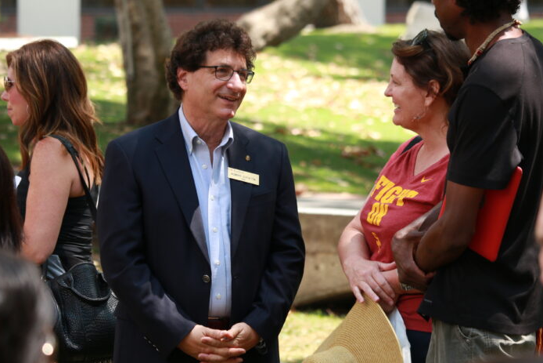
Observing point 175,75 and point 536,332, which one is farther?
point 175,75

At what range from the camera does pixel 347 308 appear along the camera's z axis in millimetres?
18261

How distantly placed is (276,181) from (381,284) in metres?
0.83

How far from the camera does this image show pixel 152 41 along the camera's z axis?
25.3 meters

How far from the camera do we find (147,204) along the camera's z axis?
8200mm

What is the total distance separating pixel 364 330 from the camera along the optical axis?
26.5ft

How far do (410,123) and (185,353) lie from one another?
1.30 m

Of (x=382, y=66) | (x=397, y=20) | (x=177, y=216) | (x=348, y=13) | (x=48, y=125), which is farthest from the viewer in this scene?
(x=397, y=20)

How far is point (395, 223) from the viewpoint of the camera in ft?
26.6

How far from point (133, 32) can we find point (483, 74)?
1880 centimetres

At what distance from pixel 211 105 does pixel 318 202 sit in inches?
426

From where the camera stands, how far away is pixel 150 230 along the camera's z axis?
8.19 m

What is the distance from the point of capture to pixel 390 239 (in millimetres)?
8160

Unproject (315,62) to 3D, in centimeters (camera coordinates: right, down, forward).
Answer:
(81, -217, 3911)

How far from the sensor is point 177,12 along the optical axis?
64.9 m

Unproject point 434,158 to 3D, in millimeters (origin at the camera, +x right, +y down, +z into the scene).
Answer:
(630, -88, 8287)

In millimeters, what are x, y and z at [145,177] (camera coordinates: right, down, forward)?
(-486, -15, 8239)

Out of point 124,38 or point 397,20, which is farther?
point 397,20

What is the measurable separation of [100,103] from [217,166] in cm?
2134

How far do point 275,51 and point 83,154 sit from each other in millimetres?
30476

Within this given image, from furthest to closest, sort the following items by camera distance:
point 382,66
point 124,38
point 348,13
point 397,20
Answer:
point 397,20
point 348,13
point 382,66
point 124,38

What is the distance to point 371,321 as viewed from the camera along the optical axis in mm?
8041

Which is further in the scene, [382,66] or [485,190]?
[382,66]
